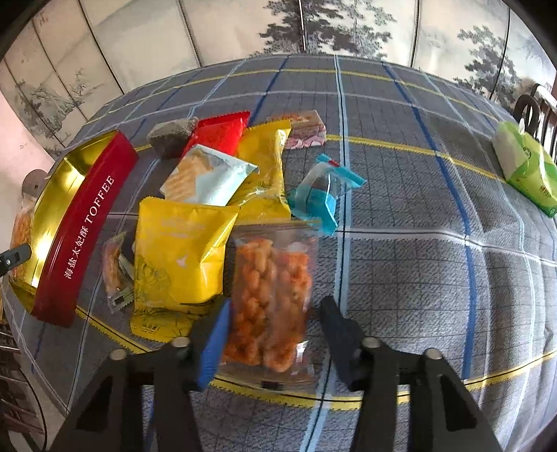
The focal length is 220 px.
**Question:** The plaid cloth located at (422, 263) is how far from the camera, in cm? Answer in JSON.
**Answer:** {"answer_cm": 12.3}

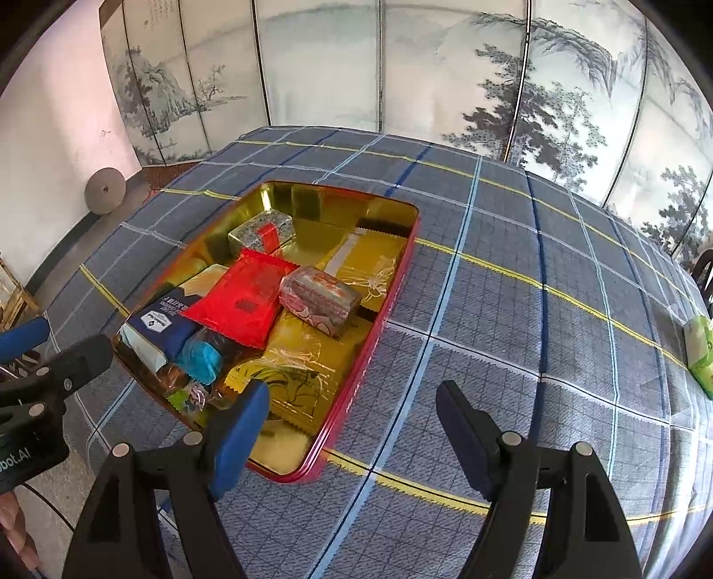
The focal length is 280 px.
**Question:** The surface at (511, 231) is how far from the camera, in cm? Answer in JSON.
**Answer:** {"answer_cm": 29.2}

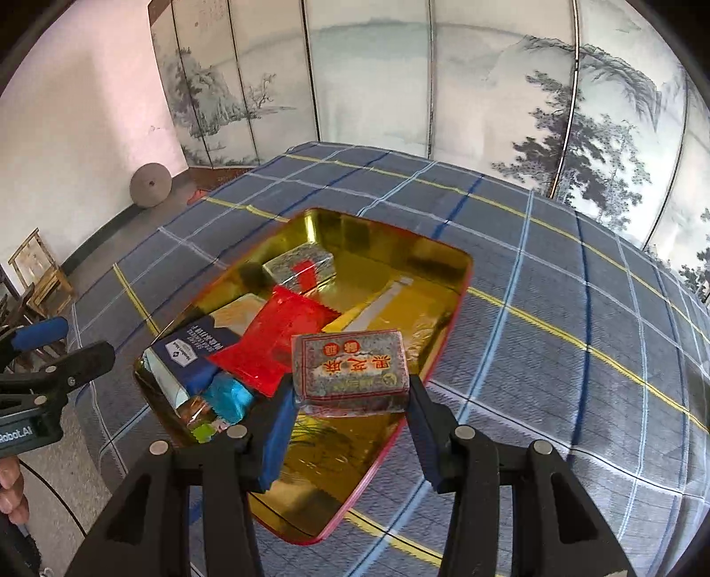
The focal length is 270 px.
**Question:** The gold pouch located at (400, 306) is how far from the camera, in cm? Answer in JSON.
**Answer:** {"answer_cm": 21.2}

